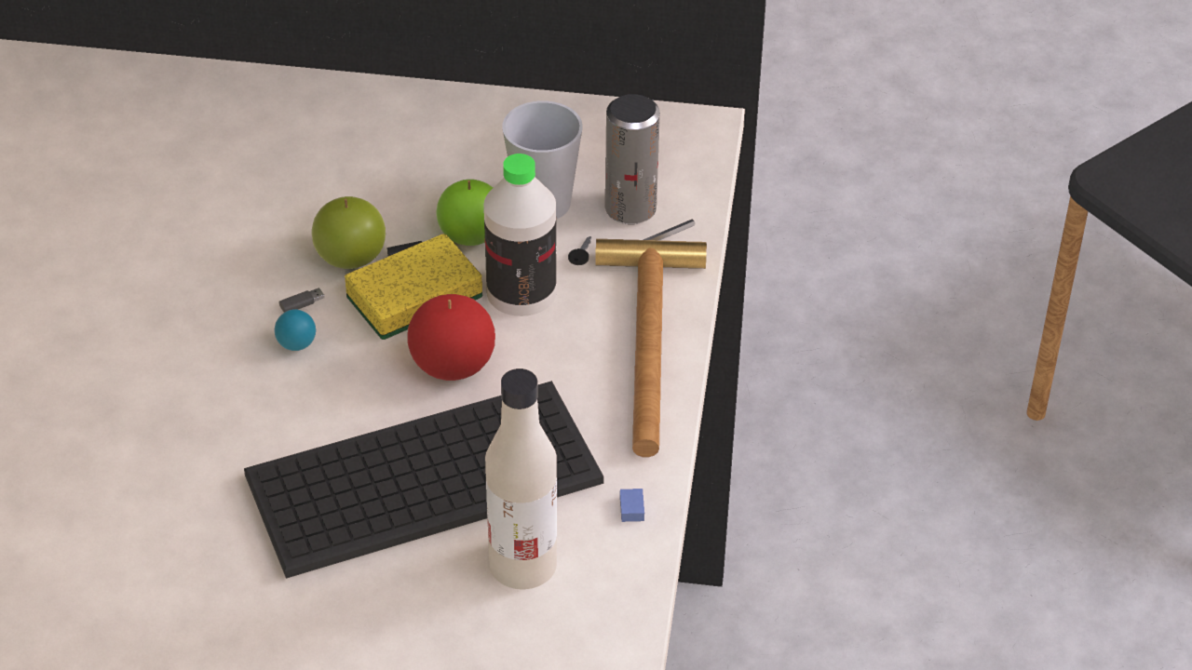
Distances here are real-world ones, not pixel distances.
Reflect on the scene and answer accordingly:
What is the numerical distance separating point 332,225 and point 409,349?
0.548ft

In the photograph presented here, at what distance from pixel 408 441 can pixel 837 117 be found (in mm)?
1955

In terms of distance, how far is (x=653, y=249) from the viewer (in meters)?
2.318

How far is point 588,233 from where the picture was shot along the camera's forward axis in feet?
7.782

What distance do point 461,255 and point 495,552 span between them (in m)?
0.388

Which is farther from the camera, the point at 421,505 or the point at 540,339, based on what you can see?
the point at 540,339

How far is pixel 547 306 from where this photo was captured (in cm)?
229.2

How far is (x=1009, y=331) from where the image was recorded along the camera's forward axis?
3593mm

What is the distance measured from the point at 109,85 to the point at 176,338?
407mm

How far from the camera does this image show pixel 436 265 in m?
2.291

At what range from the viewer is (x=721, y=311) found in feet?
9.385

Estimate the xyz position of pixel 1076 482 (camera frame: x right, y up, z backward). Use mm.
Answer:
(694, -213, -3374)

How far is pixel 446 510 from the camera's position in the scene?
6.841 feet

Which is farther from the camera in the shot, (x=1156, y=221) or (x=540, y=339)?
(x=1156, y=221)

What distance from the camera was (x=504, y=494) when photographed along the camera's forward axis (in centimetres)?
196.0

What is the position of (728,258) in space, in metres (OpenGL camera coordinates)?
(0.159, 0.092, -2.797)

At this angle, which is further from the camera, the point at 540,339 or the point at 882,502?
the point at 882,502

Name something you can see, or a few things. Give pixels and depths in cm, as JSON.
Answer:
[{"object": "block", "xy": [631, 504], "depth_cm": 209.9}]
